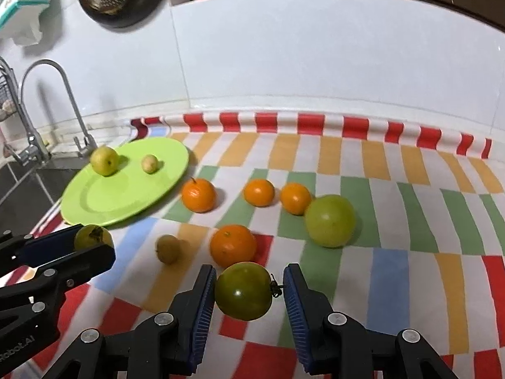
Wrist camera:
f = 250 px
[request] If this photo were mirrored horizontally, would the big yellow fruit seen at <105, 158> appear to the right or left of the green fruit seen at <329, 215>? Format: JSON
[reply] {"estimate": "right"}
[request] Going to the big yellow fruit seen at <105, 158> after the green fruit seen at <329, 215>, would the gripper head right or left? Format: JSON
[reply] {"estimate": "left"}
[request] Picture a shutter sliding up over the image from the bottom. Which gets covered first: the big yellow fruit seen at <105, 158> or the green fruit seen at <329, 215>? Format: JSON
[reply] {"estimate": "the green fruit"}
